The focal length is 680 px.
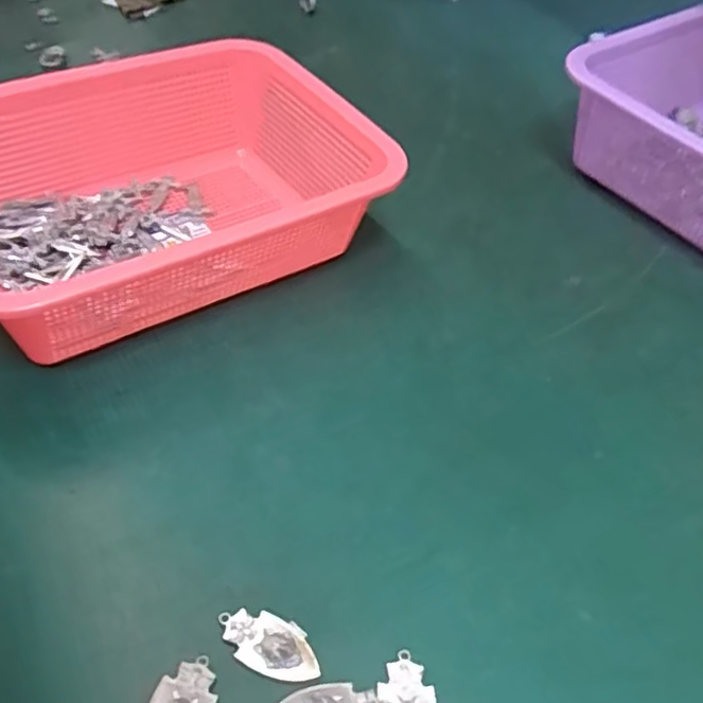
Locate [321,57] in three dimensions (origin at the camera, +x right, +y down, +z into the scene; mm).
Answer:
(-31, -277, 689)

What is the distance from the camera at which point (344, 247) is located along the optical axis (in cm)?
45.5

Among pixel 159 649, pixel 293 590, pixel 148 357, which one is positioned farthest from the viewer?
pixel 148 357

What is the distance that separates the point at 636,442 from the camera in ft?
1.26

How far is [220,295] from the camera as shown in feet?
1.39

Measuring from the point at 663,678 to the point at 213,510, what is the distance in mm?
217

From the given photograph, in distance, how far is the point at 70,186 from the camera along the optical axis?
0.46m

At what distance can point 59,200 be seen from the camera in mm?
448

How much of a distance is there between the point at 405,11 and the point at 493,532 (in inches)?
24.56

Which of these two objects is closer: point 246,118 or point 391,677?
point 391,677

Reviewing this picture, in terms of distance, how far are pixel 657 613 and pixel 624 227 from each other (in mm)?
317

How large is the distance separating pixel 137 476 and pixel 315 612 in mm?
113

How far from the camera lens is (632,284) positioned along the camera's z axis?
0.49 m

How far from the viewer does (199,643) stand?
0.28 metres

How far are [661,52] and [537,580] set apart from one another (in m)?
0.45

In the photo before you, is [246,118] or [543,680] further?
[246,118]

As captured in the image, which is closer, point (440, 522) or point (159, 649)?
point (159, 649)

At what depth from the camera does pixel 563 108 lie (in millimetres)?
651

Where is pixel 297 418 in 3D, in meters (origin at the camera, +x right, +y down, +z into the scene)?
(-0.030, 0.038, 0.370)

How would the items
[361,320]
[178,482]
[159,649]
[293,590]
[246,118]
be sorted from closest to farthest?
[159,649] < [293,590] < [178,482] < [361,320] < [246,118]

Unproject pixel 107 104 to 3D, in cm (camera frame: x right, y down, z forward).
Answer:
(-16.1, -16.0, 45.7)

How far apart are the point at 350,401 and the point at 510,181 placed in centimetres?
27.7

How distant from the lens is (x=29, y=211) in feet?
1.41
